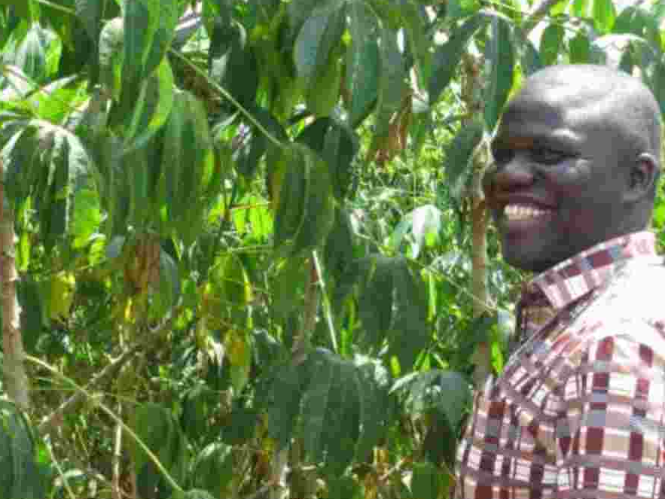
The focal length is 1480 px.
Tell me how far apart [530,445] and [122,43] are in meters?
0.56

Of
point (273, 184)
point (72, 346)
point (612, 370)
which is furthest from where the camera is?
point (72, 346)

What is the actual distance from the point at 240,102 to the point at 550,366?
1096mm

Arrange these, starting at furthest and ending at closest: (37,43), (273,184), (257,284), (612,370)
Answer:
(257,284) → (37,43) → (273,184) → (612,370)

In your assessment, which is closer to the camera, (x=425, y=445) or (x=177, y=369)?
(x=425, y=445)

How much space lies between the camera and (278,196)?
6.75ft

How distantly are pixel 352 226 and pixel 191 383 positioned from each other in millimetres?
1412

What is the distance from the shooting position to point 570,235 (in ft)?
4.33

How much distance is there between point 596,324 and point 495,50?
1.00 m

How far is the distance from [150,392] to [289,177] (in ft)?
5.36

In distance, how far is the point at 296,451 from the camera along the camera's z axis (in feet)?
10.9

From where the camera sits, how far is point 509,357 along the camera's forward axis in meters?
1.35

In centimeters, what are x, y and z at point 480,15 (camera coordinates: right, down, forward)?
(22, -34, 216)

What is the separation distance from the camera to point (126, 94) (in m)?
1.79

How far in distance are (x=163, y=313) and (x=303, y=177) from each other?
1.56ft

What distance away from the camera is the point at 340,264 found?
7.77ft

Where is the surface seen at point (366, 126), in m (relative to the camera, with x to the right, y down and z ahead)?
(0.08, -0.30, 3.61)

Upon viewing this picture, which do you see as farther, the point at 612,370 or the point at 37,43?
the point at 37,43

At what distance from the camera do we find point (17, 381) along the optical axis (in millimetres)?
2046

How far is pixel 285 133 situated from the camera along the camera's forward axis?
219 cm

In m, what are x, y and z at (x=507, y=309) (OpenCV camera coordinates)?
(0.34, 0.12, 2.87)

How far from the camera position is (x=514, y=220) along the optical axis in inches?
53.0

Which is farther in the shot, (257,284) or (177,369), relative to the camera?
(177,369)
